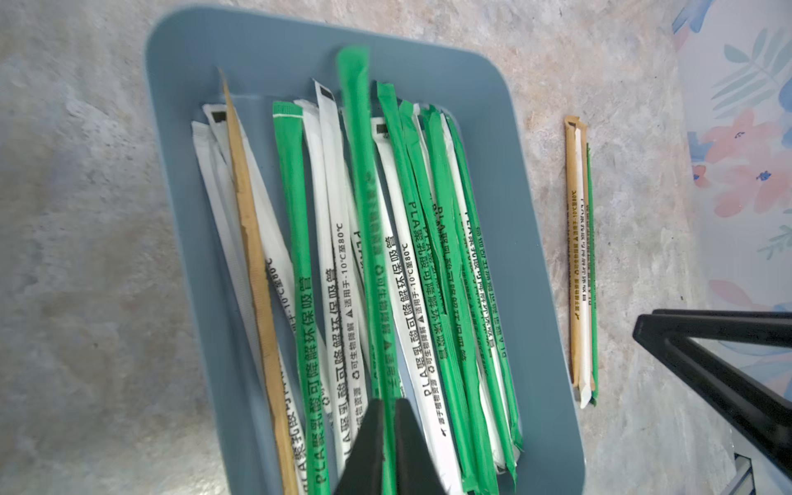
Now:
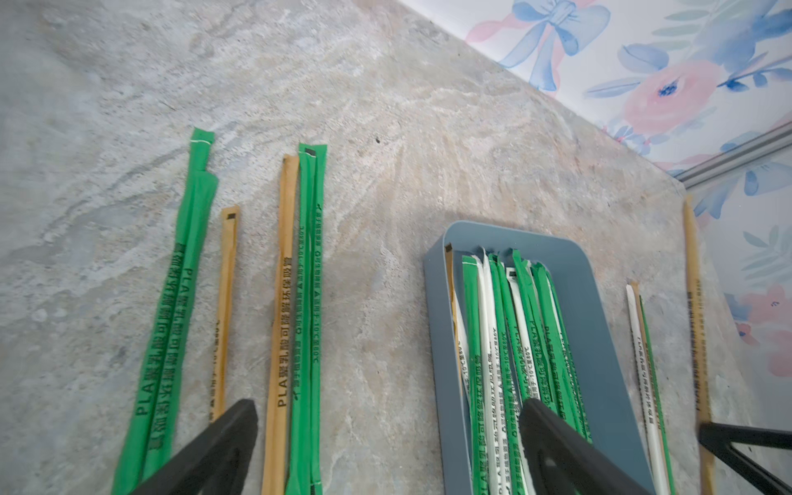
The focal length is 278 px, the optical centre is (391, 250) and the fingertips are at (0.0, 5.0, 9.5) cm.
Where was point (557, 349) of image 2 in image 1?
[454, 238]
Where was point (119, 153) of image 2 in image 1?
out of view
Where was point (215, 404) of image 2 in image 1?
out of view
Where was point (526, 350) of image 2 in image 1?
[404, 249]
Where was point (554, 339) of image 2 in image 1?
[450, 224]
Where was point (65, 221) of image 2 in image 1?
out of view
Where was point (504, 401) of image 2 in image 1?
[358, 333]
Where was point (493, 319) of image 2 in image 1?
[338, 210]
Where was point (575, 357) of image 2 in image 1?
[487, 243]
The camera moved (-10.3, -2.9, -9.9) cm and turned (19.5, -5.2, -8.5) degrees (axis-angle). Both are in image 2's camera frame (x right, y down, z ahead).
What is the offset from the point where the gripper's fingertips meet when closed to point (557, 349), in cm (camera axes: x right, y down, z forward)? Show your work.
In image 1: (454, 238)
Lens distortion: small
Corrected for the turn = (454, 238) rotated by (-19.5, 5.2, 8.5) degrees = (479, 348)
Disparity in x = 479 − 557 = -78 px
Pixels from centre = 479 − 391 = 88 px
Depth = (focal length × move right − pixels from centre × move ahead) / disparity = (278 × (-10.3) − 88 × (-9.9)) / (-78) = (-2863.4 − (-871.2)) / (-78) = -1992.2 / (-78) = 25.5 cm
Right of the camera ≈ 15.2 cm
Down from the camera ≈ 8.5 cm
Offset = (right, down, depth) − fingertips = (15.2, 8.5, 25.5) − (0.0, 5.0, 9.5) = (15.2, 3.5, 16.0) cm
Would closing now pinch that exact spot? no
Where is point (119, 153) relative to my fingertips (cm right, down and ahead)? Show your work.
In image 1: out of view, so can't triangulate
Depth by eye ≈ 17.8 cm
Right of the camera ≈ -17.4 cm
Down from the camera ≈ -5.9 cm
Offset = (right, down, depth) − fingertips = (-17.4, -5.9, 17.8) − (0.0, 5.0, 9.5) = (-17.4, -10.9, 8.3) cm
Would closing now pinch that exact spot? no
